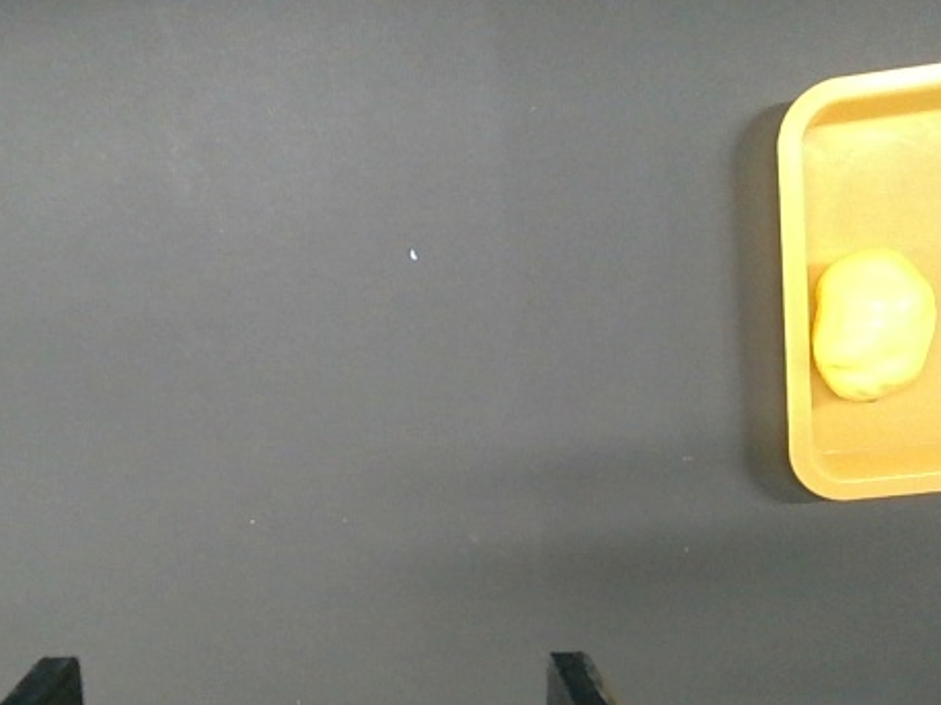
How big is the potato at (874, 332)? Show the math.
Physical size ≈ 9.1 cm
Edges: (874, 249), (874, 399)
Size in the image = 399 - 249 = 150 px
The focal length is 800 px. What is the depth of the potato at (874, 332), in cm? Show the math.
Depth = focal length × physical size / size in the image = 800 × 9.1 / 150 = 48.5 cm
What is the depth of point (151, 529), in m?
0.577
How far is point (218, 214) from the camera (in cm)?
53.7
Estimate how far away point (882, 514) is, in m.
0.539
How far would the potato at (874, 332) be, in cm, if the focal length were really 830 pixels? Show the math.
Depth = focal length × physical size / size in the image = 830 × 9.1 / 150 = 50.4 cm
